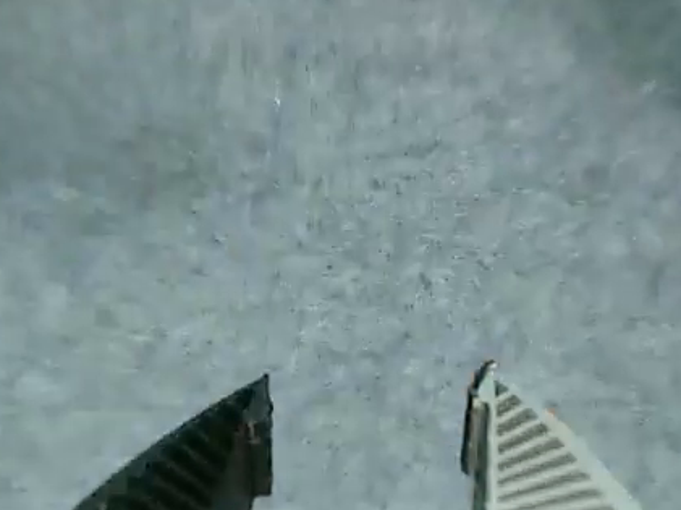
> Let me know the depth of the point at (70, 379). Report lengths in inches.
It's about 8.2 in away.
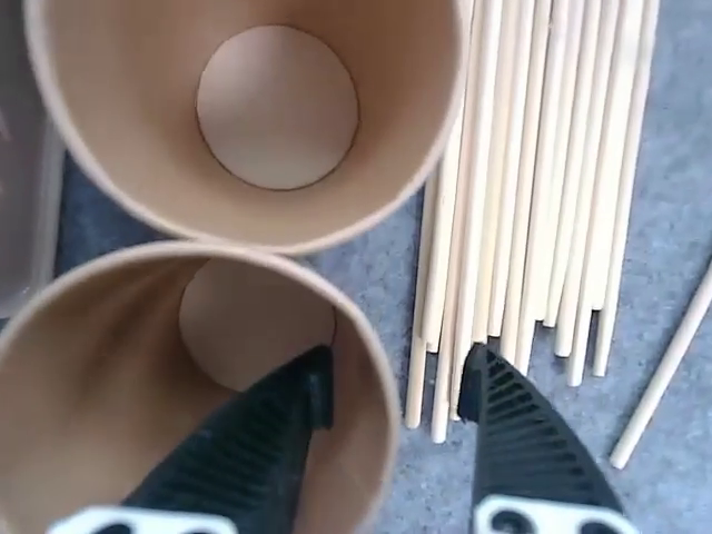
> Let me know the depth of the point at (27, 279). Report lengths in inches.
It's about 6.8 in away.
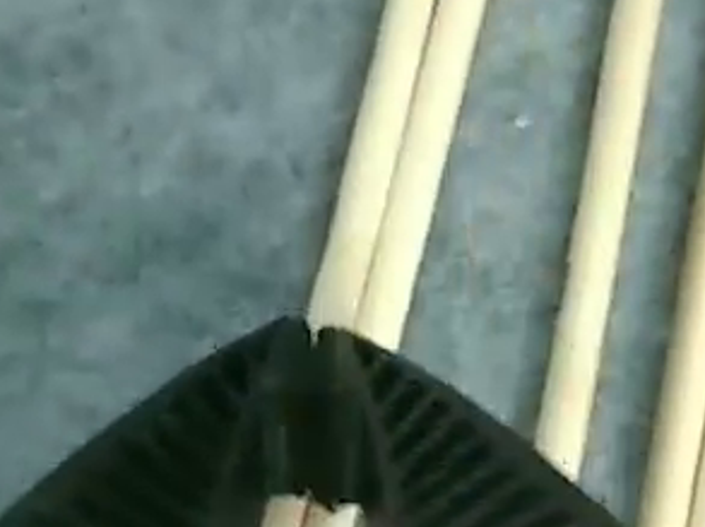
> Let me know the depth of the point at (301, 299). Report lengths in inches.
It's about 5.7 in away.
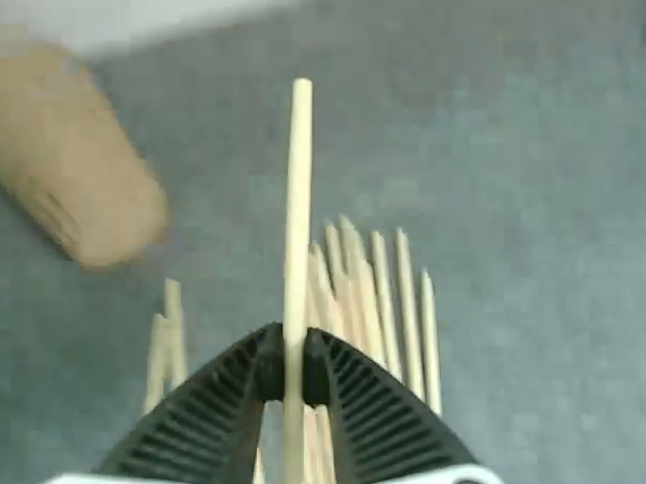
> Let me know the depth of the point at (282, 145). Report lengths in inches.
It's about 11.6 in away.
